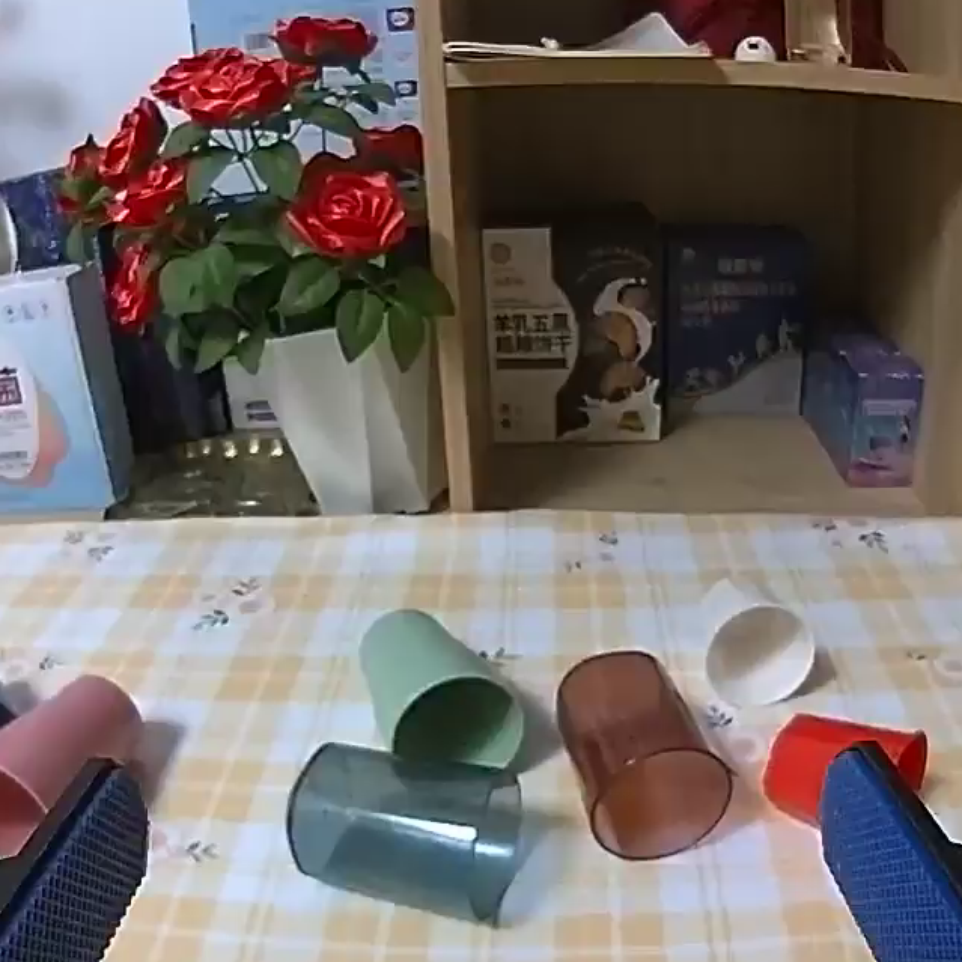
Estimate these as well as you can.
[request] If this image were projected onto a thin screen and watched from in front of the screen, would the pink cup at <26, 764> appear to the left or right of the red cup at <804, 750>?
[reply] left
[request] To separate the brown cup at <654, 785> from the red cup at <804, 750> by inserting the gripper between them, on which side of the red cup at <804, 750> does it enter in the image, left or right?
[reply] left
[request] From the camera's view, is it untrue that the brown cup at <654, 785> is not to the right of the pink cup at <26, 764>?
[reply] yes
